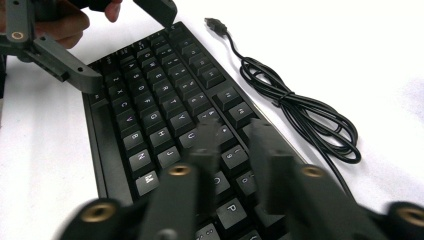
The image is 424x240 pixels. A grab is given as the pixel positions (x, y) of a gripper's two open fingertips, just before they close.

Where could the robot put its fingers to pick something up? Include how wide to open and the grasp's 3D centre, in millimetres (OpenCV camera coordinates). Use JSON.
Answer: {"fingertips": [[247, 107], [299, 82]], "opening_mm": 52, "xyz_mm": [54, -23, 186]}

